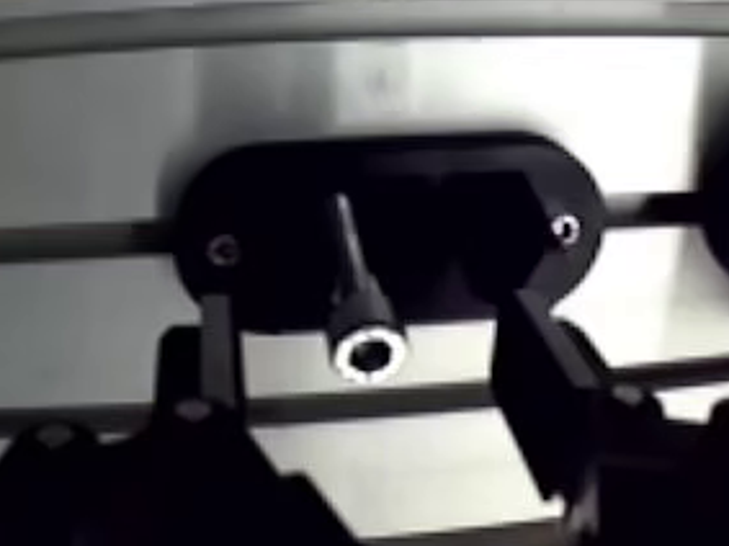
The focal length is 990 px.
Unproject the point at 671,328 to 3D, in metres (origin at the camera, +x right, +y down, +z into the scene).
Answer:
(0.086, 0.016, 0.268)

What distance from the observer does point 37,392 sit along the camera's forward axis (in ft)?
0.795

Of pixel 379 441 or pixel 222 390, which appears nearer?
pixel 222 390

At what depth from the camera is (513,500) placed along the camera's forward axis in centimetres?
28.2

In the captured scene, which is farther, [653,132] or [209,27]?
[653,132]

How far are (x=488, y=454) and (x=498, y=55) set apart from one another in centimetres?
11.1

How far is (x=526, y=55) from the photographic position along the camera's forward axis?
0.230 metres

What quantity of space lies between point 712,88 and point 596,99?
0.112 ft

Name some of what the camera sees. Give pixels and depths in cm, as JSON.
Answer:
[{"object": "black oval holder", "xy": [271, 199], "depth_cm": 22.4}]

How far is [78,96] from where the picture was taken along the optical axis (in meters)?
0.214

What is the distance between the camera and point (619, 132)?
0.795 ft

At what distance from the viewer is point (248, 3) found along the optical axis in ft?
0.717

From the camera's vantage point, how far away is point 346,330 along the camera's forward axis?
0.618 feet

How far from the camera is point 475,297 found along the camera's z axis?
0.774 feet

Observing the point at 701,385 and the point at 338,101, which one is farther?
the point at 701,385

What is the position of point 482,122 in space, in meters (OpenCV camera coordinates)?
(0.029, -0.036, 0.234)

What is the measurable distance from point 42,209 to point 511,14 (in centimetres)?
12.1

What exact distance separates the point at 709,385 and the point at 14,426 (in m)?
0.198
